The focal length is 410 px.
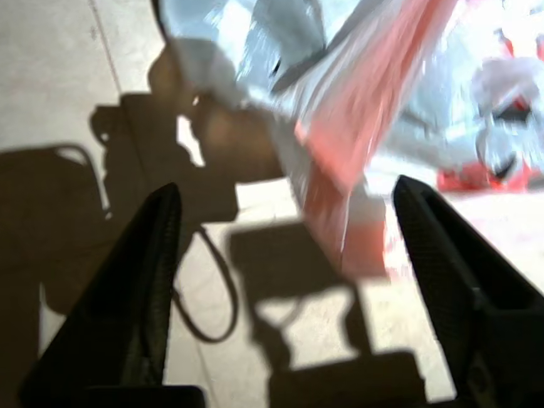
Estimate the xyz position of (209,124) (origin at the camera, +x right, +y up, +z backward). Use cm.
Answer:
(-6.2, 7.7, -39.5)

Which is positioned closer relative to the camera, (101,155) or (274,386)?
(101,155)

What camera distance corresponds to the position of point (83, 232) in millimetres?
398

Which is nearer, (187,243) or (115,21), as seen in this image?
(115,21)

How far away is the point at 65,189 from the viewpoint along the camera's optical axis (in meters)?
0.386

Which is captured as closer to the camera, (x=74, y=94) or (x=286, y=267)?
(x=74, y=94)

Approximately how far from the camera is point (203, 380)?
457 mm

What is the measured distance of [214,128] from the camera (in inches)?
15.62

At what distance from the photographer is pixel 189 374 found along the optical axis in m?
0.453

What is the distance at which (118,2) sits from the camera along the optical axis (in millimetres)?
358

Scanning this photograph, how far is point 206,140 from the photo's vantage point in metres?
0.398

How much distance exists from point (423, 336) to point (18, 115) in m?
0.495

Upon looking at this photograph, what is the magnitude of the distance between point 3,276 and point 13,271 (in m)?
0.011

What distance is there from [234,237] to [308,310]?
0.120m

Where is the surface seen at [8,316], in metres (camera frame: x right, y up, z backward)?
(-0.274, -0.116, -0.405)

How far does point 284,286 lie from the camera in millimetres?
446

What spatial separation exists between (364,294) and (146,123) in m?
0.296

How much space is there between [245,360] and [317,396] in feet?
0.336

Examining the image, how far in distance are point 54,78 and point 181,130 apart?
0.122 m

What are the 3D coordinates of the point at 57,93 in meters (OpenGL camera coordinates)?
(-0.198, 0.102, -0.366)

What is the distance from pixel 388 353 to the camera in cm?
48.6
